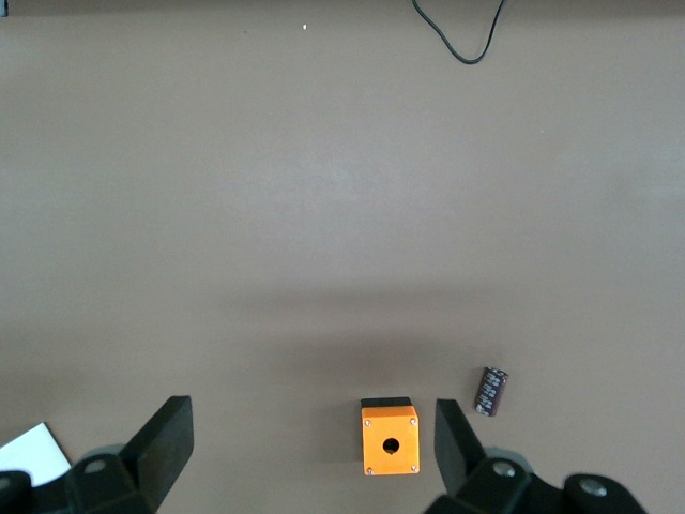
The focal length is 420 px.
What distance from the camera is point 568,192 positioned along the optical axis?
57.3cm

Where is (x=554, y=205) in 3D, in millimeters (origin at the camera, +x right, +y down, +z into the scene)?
(292, -75, 574)

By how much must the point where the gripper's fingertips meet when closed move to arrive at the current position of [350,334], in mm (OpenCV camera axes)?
(18, 47, 422)

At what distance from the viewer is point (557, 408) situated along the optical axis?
0.595m

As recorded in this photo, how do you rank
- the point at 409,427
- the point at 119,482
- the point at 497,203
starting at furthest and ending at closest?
1. the point at 497,203
2. the point at 409,427
3. the point at 119,482

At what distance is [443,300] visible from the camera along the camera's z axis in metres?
0.583

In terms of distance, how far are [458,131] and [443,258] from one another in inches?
6.93

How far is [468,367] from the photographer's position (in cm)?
59.0

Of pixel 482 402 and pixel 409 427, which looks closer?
pixel 409 427

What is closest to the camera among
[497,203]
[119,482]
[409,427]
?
[119,482]

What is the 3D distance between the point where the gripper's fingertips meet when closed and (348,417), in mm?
463

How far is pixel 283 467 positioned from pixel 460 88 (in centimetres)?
59.2

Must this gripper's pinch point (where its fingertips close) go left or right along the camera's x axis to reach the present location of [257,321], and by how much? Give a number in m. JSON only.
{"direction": "left", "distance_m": 0.113}

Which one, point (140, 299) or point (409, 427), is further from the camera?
point (140, 299)

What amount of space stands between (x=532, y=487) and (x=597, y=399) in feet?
1.989

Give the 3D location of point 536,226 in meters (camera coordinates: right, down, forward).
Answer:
(0.267, -0.045, 0.576)

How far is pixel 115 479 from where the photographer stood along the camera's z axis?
103mm

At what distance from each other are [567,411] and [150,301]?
24.36 inches

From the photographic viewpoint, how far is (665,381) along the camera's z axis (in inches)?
23.37

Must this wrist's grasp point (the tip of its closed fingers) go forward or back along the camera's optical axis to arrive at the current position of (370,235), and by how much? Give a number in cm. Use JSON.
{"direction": "forward", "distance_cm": 41.2}

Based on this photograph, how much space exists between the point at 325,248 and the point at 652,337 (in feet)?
1.591

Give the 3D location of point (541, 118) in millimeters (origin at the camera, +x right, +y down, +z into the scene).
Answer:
(269, -193, 565)

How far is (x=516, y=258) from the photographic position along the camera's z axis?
1.900 feet

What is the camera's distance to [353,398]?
1.944 feet

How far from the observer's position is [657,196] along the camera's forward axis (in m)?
0.574

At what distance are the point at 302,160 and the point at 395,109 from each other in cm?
14.4

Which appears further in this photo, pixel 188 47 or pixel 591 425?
pixel 591 425
